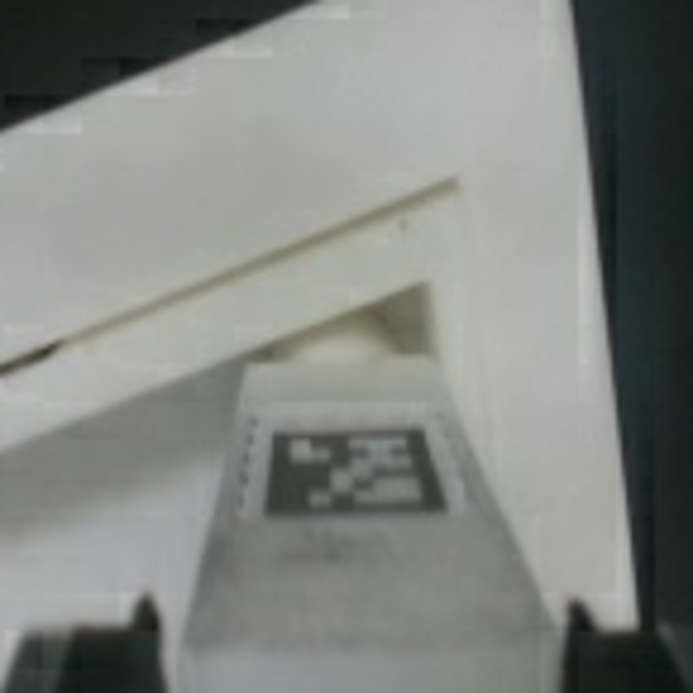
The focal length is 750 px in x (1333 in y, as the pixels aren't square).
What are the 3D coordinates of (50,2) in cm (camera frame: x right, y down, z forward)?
(-5.6, -3.7, 14.0)

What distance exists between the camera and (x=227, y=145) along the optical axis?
0.12m

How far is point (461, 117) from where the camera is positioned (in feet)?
0.38

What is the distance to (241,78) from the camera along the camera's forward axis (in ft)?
0.38

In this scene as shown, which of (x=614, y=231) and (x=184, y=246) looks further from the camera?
(x=614, y=231)

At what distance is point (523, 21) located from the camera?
116mm

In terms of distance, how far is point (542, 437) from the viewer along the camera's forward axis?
0.400 ft

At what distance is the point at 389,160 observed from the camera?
118 millimetres

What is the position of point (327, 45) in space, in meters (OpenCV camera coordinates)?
(-0.003, -0.026, 0.115)

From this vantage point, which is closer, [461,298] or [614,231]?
[461,298]

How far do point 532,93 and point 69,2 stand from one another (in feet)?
0.28

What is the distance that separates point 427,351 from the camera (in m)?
0.12

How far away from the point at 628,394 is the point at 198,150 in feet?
0.29

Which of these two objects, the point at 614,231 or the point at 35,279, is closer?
the point at 35,279

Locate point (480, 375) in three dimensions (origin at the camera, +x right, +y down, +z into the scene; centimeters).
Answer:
(2.1, 0.3, 12.1)

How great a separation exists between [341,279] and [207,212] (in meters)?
0.02

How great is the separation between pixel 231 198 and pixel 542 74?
0.05 m

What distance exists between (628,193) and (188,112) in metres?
0.09

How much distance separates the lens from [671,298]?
0.492 feet

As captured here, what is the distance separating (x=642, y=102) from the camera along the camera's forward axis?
146 mm
